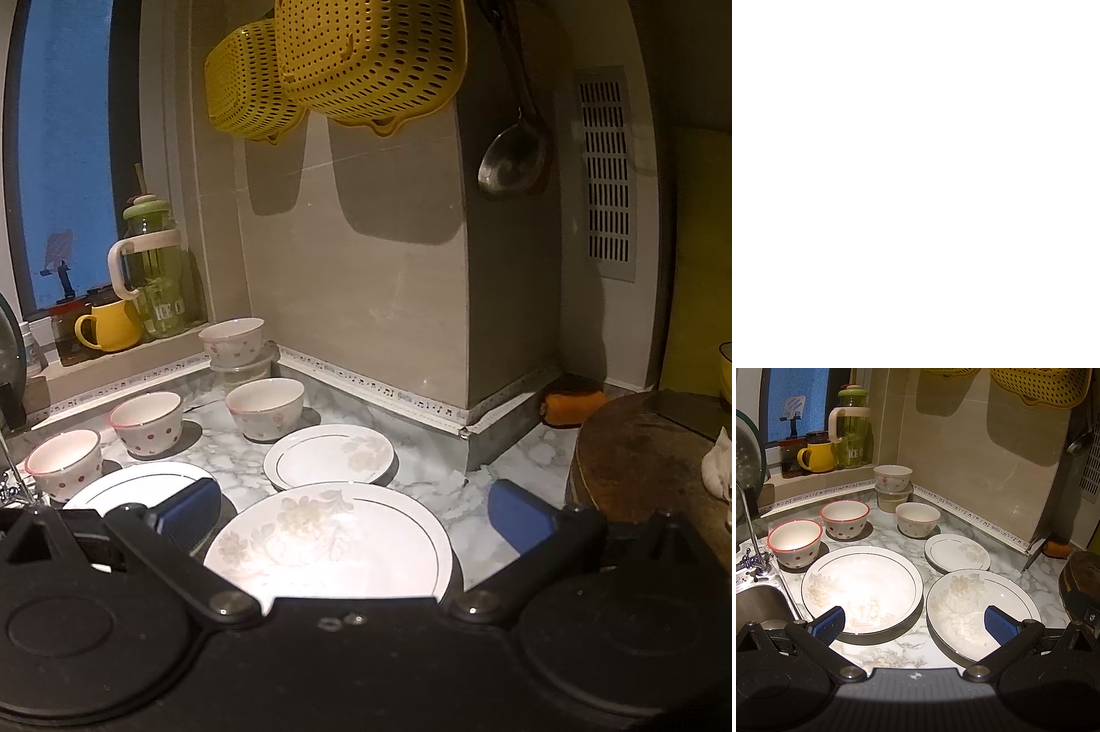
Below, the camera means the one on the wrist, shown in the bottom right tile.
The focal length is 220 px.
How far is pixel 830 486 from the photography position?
0.575m

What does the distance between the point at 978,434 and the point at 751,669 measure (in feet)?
1.837

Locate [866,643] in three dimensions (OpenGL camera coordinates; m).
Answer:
(-0.076, -0.138, -0.294)

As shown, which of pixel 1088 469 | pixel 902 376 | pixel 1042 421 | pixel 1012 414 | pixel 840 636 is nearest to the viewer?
pixel 840 636

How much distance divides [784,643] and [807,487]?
1.806 feet

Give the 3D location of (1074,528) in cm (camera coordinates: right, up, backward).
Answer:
(50.0, 7.3, -56.0)

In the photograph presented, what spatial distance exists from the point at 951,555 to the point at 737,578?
508 millimetres

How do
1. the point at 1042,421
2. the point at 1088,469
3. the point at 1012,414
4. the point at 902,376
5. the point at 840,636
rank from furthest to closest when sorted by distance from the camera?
the point at 902,376 → the point at 1088,469 → the point at 1012,414 → the point at 1042,421 → the point at 840,636

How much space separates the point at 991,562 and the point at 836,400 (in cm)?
67.2

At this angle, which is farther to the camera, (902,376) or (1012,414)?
(902,376)

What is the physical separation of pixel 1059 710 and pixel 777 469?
0.708 meters

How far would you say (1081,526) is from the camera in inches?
21.23

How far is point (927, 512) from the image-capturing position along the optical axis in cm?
58.4

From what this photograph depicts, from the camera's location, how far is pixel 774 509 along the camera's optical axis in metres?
0.474

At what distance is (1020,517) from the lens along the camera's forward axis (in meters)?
0.460

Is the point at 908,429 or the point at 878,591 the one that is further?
the point at 908,429

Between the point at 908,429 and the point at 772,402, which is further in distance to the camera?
the point at 908,429

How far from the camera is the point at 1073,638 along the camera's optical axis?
0.230ft

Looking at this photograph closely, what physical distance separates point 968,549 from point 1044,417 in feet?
1.208

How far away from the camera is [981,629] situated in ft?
1.096

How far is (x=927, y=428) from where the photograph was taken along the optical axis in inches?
21.97

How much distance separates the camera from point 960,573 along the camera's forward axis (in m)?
0.408

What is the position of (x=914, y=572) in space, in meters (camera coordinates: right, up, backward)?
(-0.006, -0.039, -0.389)
